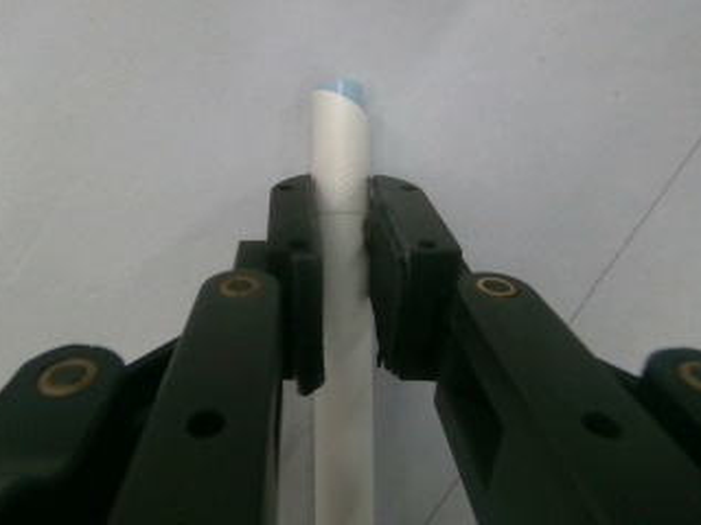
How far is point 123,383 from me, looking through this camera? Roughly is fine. Approximately 6 centimeters.
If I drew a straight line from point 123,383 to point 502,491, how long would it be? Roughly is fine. Approximately 5 centimeters.
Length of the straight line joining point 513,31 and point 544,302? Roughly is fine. Approximately 7 centimeters.
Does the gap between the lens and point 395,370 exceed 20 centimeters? No.
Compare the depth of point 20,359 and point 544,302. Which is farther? Point 20,359.
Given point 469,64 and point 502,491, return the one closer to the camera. Point 502,491.
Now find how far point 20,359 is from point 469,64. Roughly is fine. Approximately 13 centimeters.
